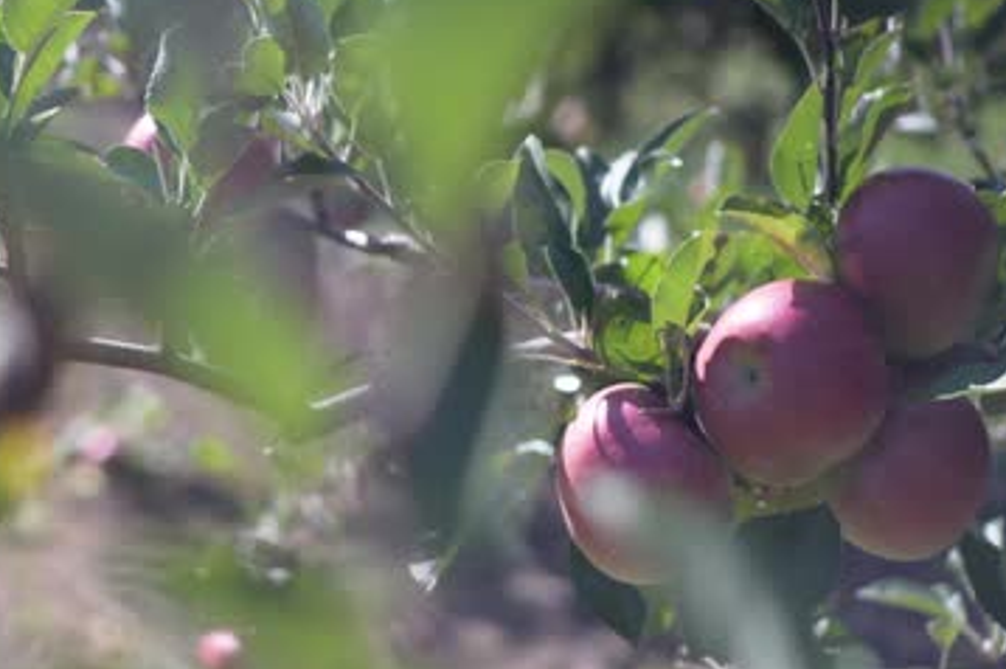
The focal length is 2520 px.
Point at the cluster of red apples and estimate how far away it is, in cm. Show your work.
Position in the image: (810, 394)
Opposite edges: (580, 546), (996, 265)
Apparent span = √((996 - 580)² + (546 - 265)²) = 502 px
Physical span ≈ 17.5 cm
Depth = focal length × physical span / apparent span = 2520 × 17.5 / 502 = 87.8 cm
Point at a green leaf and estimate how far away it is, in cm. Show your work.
Position in the image: (549, 229)
Opposite edges: (521, 147), (583, 316)
Apparent span = √((583 - 521)² + (316 - 147)²) = 180 px
Physical span ≈ 6.9 cm
Depth = focal length × physical span / apparent span = 2520 × 6.9 / 180 = 96.6 cm
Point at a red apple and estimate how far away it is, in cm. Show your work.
Position in the image: (791, 380)
Opposite edges: (754, 482), (824, 285)
Apparent span = √((824 - 754)² + (482 - 285)²) = 209 px
Physical span ≈ 7.2 cm
Depth = focal length × physical span / apparent span = 2520 × 7.2 / 209 = 86.8 cm
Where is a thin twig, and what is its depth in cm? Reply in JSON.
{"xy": [108, 358], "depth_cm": 86.9}
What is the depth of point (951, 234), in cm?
87.7
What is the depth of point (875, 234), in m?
0.883
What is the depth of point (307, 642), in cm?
46.9
